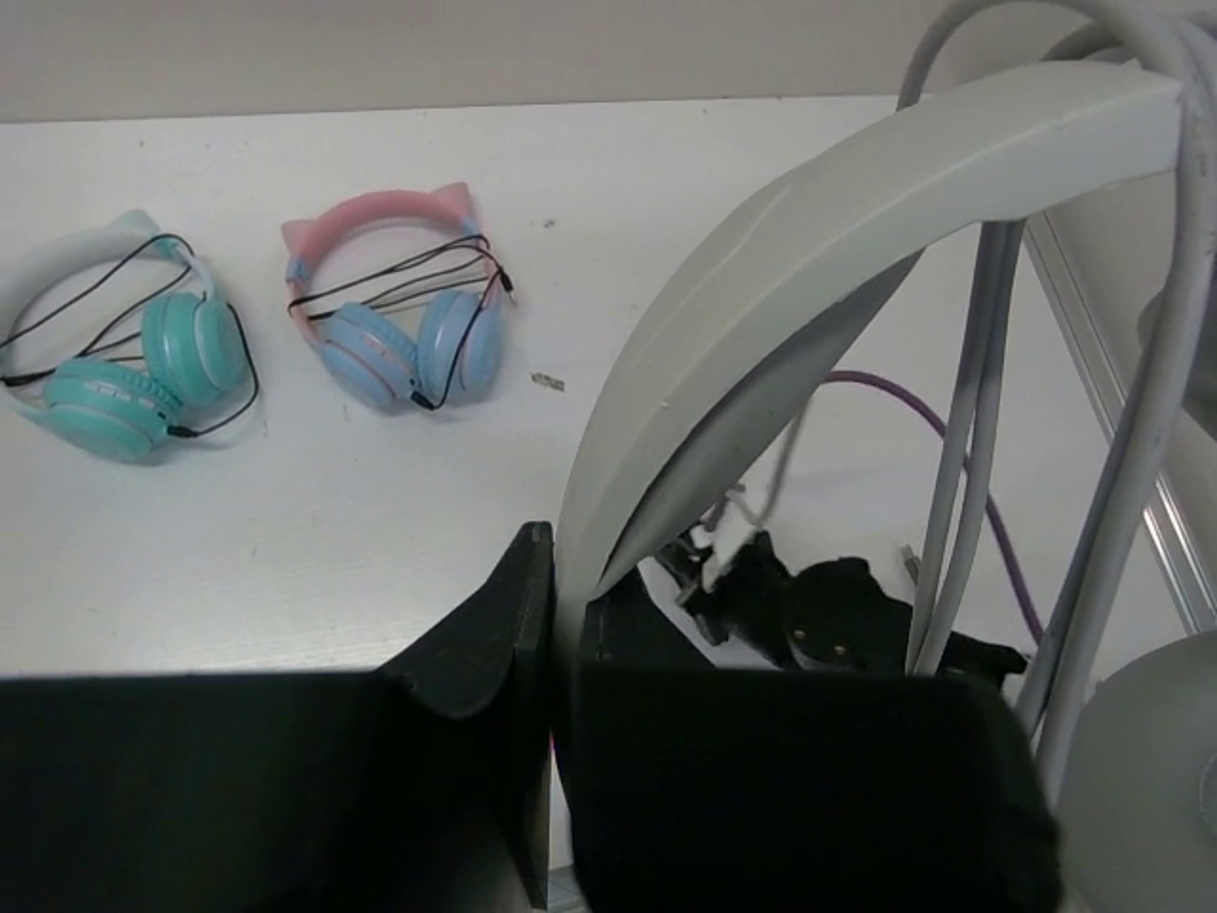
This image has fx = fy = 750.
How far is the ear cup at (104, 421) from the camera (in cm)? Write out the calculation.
Real size ≈ 7.0 cm
Edge pixels: (91, 452), (127, 368)
Size in pixels = √((127 - 91)² + (452 - 368)²) = 91 px
Depth = focal length · real size / size in pixels = 750 · 7.0 / 91 = 57.7 cm
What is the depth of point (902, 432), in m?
0.712
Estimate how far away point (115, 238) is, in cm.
61.6
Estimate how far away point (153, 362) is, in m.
0.544
